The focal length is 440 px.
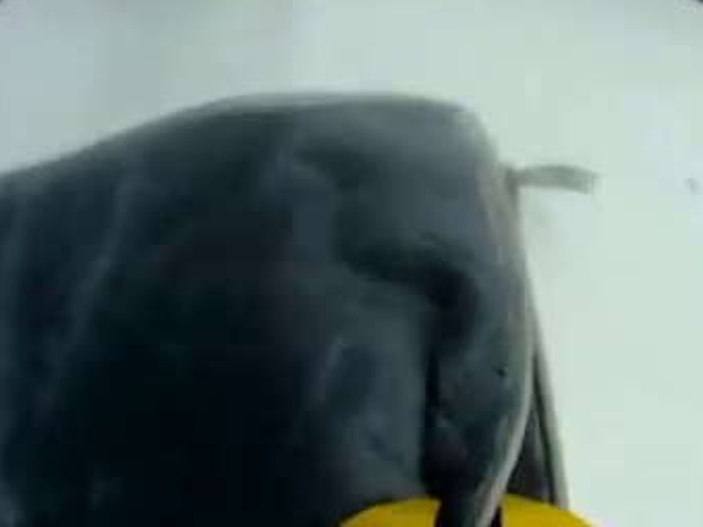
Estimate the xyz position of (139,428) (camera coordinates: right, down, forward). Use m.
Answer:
(-0.066, 0.046, 0.115)

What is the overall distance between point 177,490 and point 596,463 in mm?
137

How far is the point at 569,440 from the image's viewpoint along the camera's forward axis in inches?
5.10

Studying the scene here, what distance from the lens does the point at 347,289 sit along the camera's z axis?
0.437 ft

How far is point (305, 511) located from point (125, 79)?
24.8 cm

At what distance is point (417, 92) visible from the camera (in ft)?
0.74

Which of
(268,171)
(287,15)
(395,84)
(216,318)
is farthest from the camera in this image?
(287,15)

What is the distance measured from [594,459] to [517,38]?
284mm

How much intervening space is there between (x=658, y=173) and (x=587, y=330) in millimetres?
134

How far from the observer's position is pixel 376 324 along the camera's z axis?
0.417 feet

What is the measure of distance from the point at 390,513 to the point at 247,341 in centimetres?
6.4

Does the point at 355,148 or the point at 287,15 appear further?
the point at 287,15

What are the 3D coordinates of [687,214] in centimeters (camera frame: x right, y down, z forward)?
(18.7, -3.2, 19.5)

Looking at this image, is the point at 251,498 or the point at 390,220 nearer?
the point at 251,498

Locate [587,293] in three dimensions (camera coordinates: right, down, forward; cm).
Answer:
(9.7, 1.2, 16.2)

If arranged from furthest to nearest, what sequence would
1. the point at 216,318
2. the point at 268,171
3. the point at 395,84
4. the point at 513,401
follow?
the point at 395,84 > the point at 268,171 > the point at 216,318 > the point at 513,401

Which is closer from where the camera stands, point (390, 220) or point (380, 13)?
point (390, 220)

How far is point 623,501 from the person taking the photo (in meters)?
0.12

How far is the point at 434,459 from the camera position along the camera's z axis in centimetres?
10.3

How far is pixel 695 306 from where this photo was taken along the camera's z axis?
162mm

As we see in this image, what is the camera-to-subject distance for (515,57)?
0.26 meters

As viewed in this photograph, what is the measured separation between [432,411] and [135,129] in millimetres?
186

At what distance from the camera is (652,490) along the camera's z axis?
11.7 centimetres
